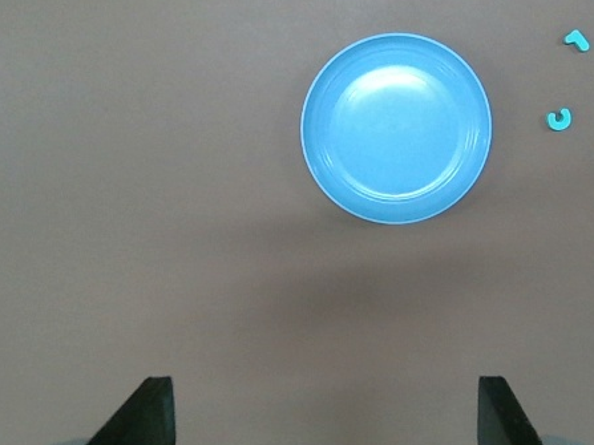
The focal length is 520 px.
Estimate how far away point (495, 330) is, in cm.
59.7
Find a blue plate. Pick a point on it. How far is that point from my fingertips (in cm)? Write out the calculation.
Where the fingertips would meet: pixel (327, 387), depth ≈ 16.4 cm
Blue plate: pixel (396, 126), depth ≈ 54.8 cm
Ahead = object depth - fingertip depth = 54.8 - 16.4 = 38.4 cm
Right of the fingertips ≈ 4.9 cm
Down from the fingertips ≈ -13.3 cm
Straight-line distance = sqrt(ahead^2 + right^2 + down^2) = sqrt(38.4^2 + 4.9^2 + (-13.3)^2) = 40.9 cm
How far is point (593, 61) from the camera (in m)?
0.542
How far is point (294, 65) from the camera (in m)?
0.543
